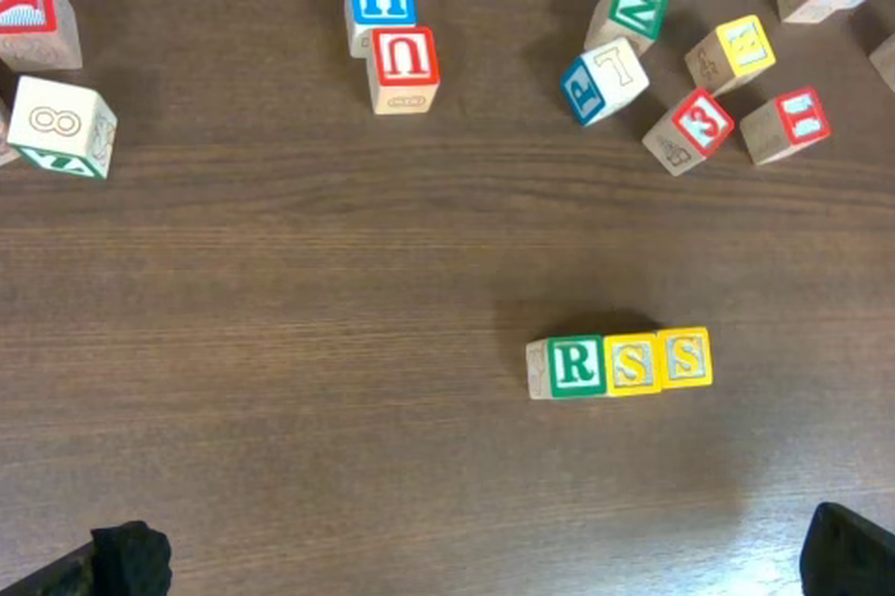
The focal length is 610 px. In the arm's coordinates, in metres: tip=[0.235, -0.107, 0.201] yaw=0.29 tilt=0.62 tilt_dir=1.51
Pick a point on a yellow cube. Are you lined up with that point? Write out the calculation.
Yellow cube: pixel (684, 343)
Spot straight below the gripper: (362, 455)
Error right in the picture ≈ 0.161 m
Error up in the picture ≈ 0.058 m
Picture right, in the arm's axes = (cos(yaw), sin(yaw)) = (cos(0.29), sin(0.29)) = (0.958, 0.286)
Picture up, in the arm's axes = (-sin(yaw), cos(yaw)) = (-0.286, 0.958)
Move = error right · picture right + error up · picture up = 0.161 · (0.958, 0.286) + 0.058 · (-0.286, 0.958) = (0.138, 0.102) m
Target = tip + move = (0.235, -0.107) + (0.138, 0.102) = (0.373, -0.005) m
Length of the move = √(0.138² + 0.102²) = 0.172 m
Lined up (within 0.02 m)? 0.172 ≥ 0.02, so no
